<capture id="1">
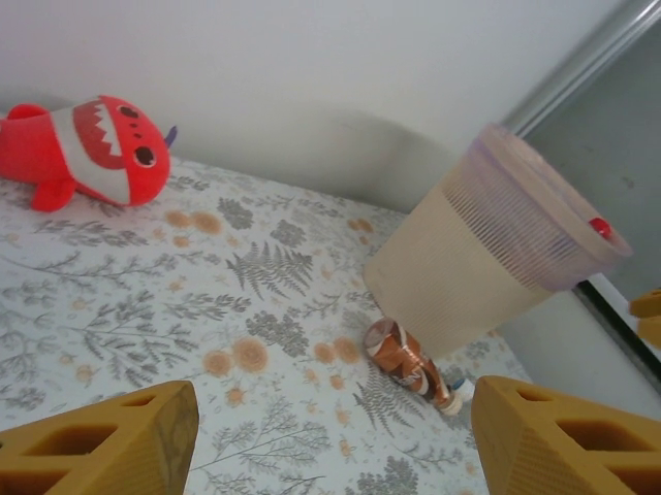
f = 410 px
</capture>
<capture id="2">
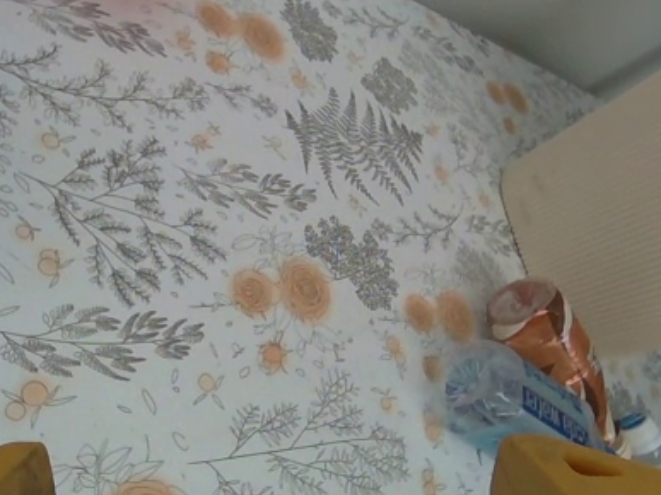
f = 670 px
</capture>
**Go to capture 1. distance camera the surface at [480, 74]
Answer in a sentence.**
From the lens, the surface at [480, 74] is about 31 inches away.

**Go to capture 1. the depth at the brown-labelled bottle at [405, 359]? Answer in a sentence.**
From where the picture was taken, the brown-labelled bottle at [405, 359] is about 21 inches away.

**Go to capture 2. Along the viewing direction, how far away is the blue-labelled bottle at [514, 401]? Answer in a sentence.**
Seen from the camera, the blue-labelled bottle at [514, 401] lies at a depth of 17 inches.

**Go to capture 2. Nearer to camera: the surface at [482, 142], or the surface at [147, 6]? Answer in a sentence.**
Between the surface at [482, 142] and the surface at [147, 6], the one more in the foreground is the surface at [147, 6].

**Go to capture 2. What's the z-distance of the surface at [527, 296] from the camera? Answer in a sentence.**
Measured from the camera, the surface at [527, 296] is 20 inches away.

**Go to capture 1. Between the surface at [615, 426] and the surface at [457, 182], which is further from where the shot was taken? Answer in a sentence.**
Looking at the surface at [457, 182] and the surface at [615, 426], the one further back is the surface at [457, 182].

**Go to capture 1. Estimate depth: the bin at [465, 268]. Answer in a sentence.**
The distance from the camera to the bin at [465, 268] comes out to 22 inches.

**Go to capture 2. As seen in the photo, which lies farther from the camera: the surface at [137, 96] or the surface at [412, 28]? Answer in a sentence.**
Of the pair the surface at [137, 96] and the surface at [412, 28], the one farther out is the surface at [412, 28].

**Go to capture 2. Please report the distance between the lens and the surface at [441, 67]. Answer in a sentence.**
Looking through the camera, the surface at [441, 67] is about 26 inches away.

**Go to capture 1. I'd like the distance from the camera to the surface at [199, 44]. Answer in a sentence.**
In camera coordinates, the surface at [199, 44] has a depth of 21 inches.

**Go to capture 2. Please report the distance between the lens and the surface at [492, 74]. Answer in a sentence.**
Measured from the camera, the surface at [492, 74] is 29 inches away.

